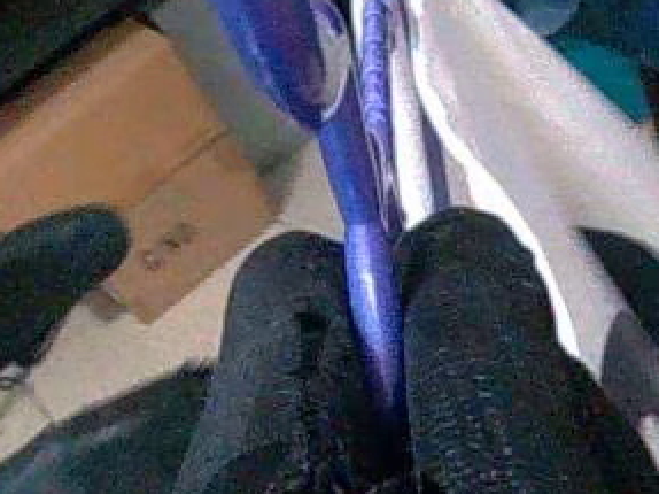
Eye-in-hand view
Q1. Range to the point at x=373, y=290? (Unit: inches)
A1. It's roughly 3.1 inches from the lens.

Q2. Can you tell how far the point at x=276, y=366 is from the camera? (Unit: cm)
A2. 7.1 centimeters or so.

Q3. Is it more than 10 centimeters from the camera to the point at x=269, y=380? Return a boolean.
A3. False

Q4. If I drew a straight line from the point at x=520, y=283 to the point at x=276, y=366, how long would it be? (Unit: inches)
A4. It's about 0.9 inches.

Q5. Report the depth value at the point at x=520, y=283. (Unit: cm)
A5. Approximately 8.0 centimeters.

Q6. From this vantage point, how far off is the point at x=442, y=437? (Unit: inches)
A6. 2.6 inches, roughly.

